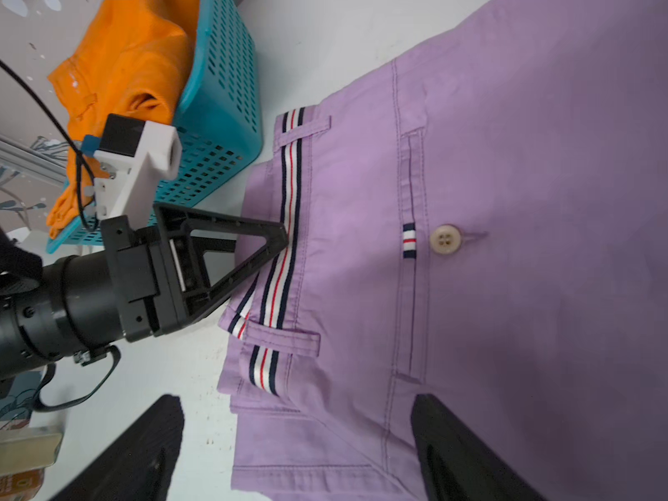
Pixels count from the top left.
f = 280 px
L/R of the button w.r.t. gripper	Right.
remaining TCP advance to the button	8.2 cm.
the cloth at column 124, row 74 offset from fingertips	Left 15.2 cm, up 10.6 cm, forward 22.3 cm.
fingers-to-button vertical offset, gripper frame	Up 2.1 cm.
